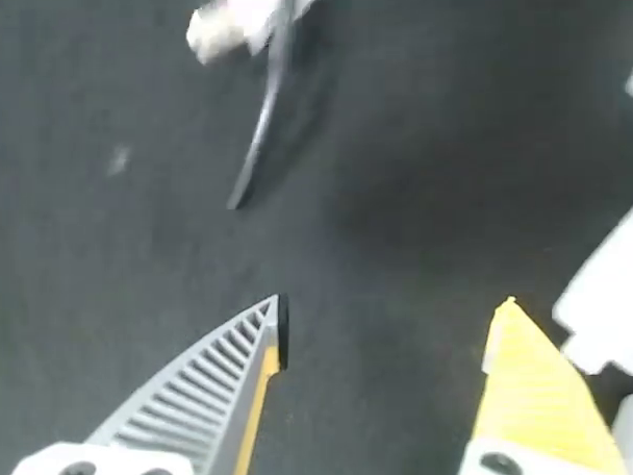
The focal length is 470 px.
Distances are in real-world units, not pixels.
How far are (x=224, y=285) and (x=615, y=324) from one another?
12.7 cm

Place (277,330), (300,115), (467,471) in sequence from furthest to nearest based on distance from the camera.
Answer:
(300,115) > (277,330) > (467,471)

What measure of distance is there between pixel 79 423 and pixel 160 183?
0.097 meters

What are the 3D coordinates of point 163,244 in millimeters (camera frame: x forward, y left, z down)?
(162, 53, 2)

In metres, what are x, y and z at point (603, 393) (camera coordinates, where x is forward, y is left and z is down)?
(0.157, -0.094, 0.051)

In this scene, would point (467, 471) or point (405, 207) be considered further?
point (405, 207)

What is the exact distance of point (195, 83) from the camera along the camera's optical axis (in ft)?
0.499

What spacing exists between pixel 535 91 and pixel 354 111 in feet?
0.179

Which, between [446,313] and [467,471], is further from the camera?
[446,313]

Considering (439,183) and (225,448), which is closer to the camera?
(225,448)

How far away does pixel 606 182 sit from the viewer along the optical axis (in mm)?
147

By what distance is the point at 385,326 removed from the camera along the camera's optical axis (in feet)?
0.526

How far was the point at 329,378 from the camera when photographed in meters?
0.165

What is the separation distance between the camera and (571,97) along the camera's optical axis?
0.144 m

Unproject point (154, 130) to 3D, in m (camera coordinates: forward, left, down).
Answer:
(0.156, 0.054, -0.035)

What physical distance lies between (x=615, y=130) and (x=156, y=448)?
150mm

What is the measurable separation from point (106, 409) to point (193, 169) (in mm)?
96

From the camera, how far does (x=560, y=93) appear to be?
0.473 ft

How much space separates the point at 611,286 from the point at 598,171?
0.119 feet

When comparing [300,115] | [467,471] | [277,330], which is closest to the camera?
[467,471]

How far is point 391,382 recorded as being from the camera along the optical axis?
16.3 centimetres

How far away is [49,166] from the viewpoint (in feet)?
0.527

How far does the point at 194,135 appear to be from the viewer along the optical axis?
0.155 metres
